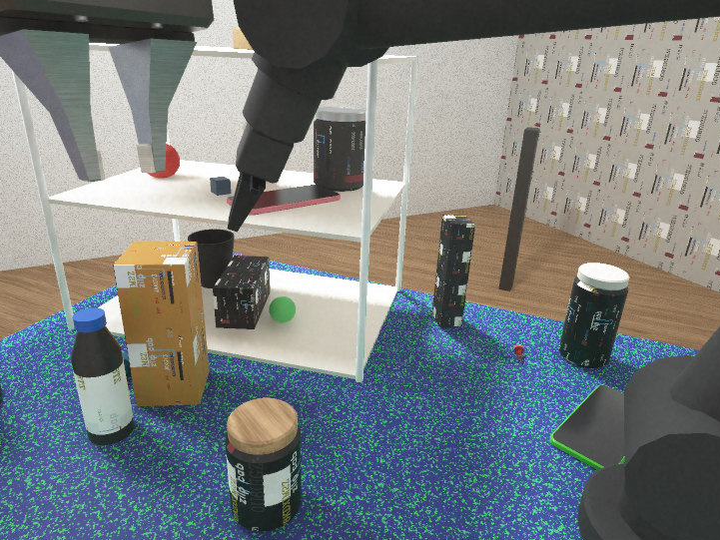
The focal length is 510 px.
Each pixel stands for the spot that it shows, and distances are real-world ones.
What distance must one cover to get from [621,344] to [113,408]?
2.406 feet

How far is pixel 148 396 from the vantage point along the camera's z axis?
2.076 ft

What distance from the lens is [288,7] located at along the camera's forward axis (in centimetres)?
40.1

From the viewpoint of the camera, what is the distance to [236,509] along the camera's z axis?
0.477m

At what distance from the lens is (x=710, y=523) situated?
0.392 m

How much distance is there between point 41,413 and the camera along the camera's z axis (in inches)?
24.43

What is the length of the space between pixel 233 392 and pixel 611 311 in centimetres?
52.6

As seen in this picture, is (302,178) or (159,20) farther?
(302,178)

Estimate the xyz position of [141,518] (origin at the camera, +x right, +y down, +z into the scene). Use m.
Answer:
(-0.208, 0.237, 0.491)

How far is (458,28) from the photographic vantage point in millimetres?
383

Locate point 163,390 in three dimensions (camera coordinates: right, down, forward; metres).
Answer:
(-0.241, 0.148, 0.631)

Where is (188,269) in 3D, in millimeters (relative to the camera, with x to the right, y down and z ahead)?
(-196, -1, 586)

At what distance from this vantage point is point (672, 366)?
1.503 feet

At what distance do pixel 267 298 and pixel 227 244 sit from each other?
0.120m

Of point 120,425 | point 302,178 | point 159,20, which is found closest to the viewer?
point 159,20

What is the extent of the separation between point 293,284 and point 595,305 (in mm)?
518

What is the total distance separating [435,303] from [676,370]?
0.439 meters

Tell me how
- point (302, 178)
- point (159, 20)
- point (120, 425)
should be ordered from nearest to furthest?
1. point (159, 20)
2. point (120, 425)
3. point (302, 178)

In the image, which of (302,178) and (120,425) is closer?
(120,425)

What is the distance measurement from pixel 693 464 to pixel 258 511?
1.180 ft

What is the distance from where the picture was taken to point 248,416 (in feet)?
1.532

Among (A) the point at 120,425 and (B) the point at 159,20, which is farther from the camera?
(A) the point at 120,425

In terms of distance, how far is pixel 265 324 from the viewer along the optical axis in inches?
32.30
